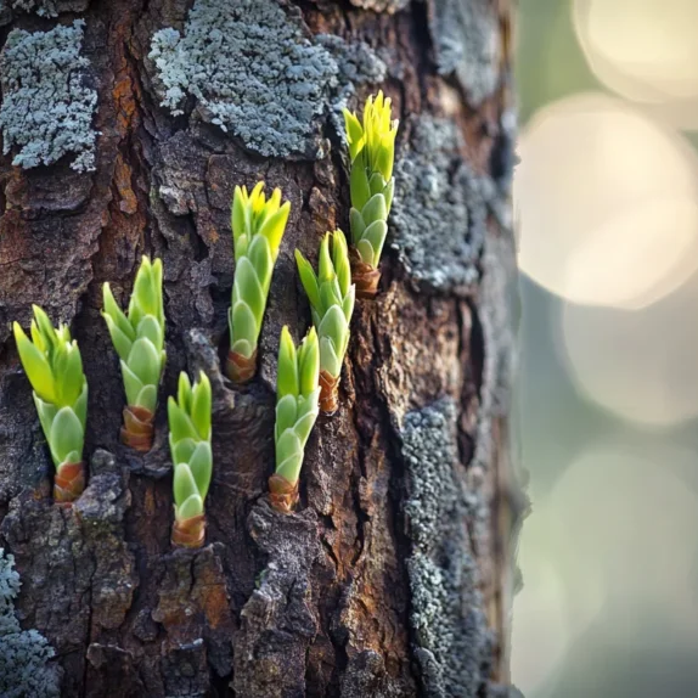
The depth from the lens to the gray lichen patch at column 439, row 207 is 23.3 cm.
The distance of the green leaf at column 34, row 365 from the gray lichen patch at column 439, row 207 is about 9.1 cm.
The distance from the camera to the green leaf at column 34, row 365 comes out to 18.9 cm.
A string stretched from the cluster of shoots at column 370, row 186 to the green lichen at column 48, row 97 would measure 6.5 cm.
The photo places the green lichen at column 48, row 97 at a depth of 20.3 cm.
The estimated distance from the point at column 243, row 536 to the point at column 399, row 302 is 5.9 cm.
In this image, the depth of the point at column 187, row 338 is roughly 19.8 cm.
